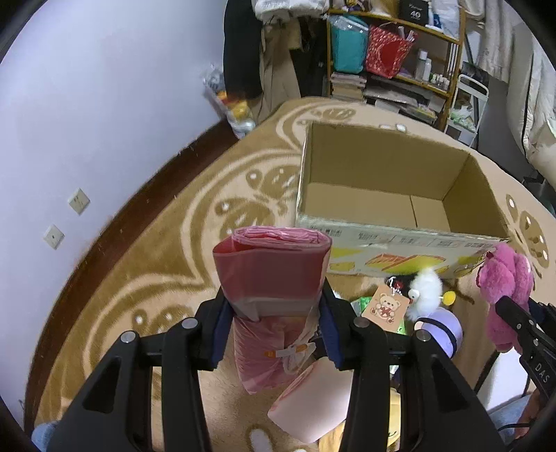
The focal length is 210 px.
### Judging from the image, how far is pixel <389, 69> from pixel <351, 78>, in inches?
8 inches

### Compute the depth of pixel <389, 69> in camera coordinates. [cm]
69 centimeters

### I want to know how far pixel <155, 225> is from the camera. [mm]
315 millimeters

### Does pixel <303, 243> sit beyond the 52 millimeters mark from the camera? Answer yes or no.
Yes

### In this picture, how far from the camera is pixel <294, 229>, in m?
0.10 meters

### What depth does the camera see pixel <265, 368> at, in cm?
11 centimeters

